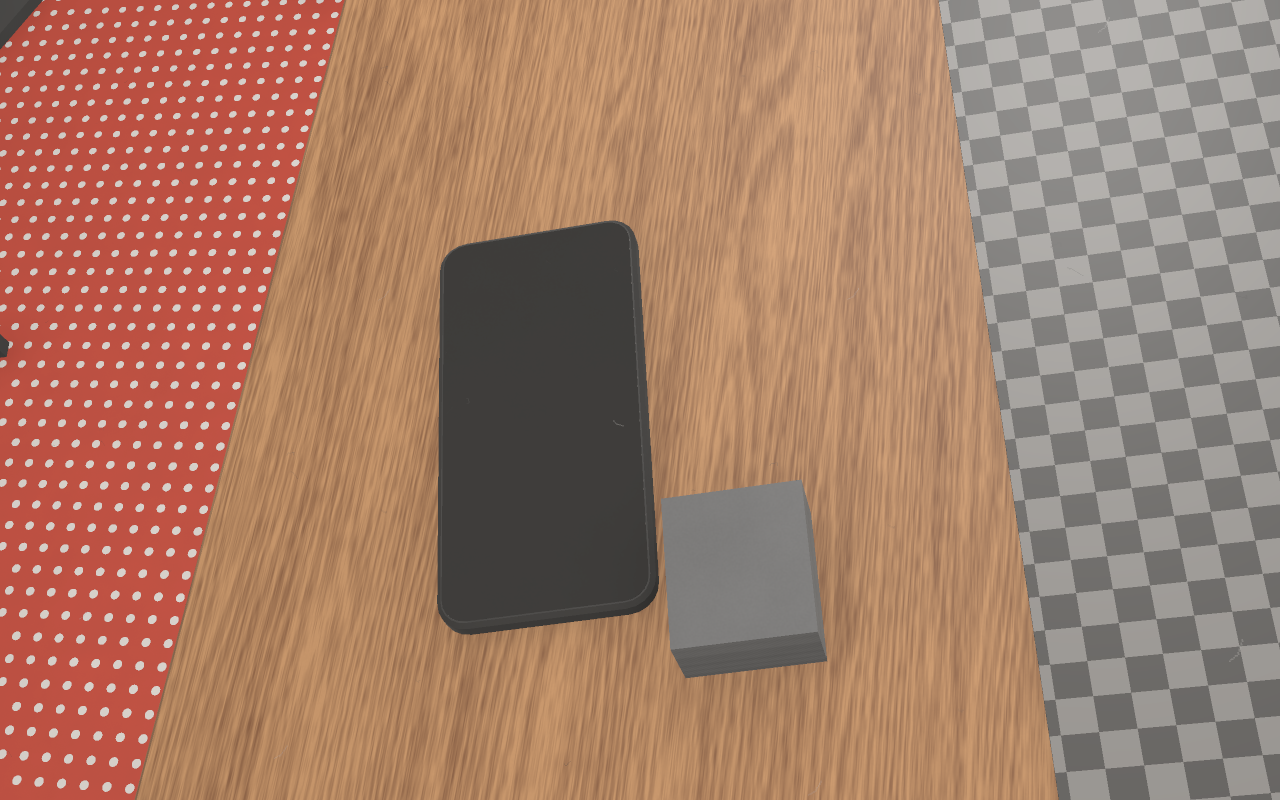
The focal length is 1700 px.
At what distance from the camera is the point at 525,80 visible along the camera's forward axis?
2.123 feet

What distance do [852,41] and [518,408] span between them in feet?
0.616

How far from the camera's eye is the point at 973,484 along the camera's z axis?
53.0cm

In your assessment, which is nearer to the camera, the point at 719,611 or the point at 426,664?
the point at 719,611

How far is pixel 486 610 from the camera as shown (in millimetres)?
535

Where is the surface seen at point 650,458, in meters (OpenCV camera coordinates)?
(0.003, 0.019, 0.554)

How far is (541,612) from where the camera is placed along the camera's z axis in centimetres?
53.1

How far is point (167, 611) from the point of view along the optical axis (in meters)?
1.286

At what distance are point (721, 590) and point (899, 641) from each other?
5.7 cm

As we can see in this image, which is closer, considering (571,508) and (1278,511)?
(1278,511)

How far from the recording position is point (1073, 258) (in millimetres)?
558

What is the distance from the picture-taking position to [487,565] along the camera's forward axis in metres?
0.542

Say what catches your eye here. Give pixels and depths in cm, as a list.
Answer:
- block (742,580): 50.3 cm

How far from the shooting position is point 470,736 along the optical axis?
20.64 inches

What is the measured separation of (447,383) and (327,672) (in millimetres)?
105

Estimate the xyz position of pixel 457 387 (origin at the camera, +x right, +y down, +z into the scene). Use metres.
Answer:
(-0.062, -0.004, 0.577)

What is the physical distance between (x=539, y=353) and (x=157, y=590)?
810 mm

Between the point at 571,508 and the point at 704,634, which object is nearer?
the point at 704,634
